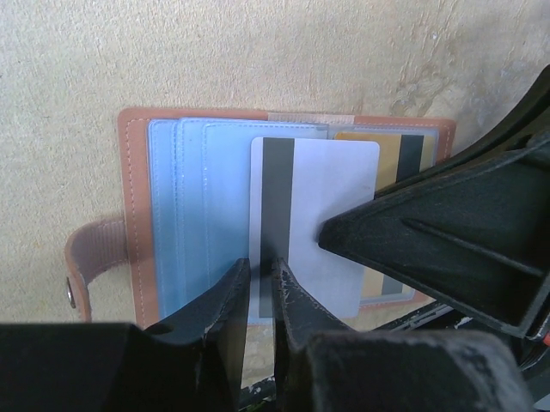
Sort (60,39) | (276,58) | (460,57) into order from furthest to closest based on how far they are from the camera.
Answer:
(460,57) → (276,58) → (60,39)

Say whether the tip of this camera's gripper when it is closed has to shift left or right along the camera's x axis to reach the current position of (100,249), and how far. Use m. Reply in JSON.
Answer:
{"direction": "left", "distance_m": 0.063}

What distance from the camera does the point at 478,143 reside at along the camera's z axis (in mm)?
142

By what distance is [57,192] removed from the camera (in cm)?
12.3

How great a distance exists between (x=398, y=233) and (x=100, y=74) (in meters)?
0.128

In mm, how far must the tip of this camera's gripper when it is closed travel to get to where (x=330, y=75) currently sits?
90

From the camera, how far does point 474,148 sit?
0.459 feet

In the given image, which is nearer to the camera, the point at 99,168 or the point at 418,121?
the point at 99,168

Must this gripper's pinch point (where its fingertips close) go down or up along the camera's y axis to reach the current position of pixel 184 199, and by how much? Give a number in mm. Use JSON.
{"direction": "up", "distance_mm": 29}

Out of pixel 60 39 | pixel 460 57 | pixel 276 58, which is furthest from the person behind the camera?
pixel 460 57

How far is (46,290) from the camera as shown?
0.431ft

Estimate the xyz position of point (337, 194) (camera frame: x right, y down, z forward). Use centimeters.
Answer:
(2.6, -0.7, 15.1)

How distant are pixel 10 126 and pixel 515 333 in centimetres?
19.1

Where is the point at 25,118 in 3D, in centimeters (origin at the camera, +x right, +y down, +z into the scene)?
(-8.8, -3.1, 11.4)

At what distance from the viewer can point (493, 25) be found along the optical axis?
0.174 m

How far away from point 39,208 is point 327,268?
0.404ft

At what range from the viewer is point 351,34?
14.8cm

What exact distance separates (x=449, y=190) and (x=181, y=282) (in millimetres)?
117

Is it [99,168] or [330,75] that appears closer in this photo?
[99,168]

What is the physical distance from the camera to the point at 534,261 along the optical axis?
4.62 inches

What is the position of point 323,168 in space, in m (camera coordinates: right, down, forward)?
(0.020, -0.018, 0.148)

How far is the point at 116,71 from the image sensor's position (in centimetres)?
12.0

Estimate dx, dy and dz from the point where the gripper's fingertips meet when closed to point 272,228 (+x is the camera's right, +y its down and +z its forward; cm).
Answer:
(0.5, -1.6, 0.2)

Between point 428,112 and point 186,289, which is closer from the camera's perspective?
point 186,289

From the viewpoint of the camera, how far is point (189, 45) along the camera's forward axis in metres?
0.126

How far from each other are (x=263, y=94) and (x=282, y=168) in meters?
0.032

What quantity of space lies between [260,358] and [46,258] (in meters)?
0.113
